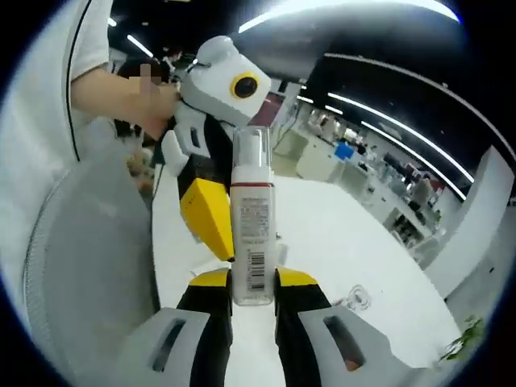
> In this image, is the bottle narrower than 1cm?
A) No
B) Yes
A) No
> At what distance from the camera does the bottle appear?
A) 5cm
B) 2cm
C) 1cm
D) 10cm
D) 10cm
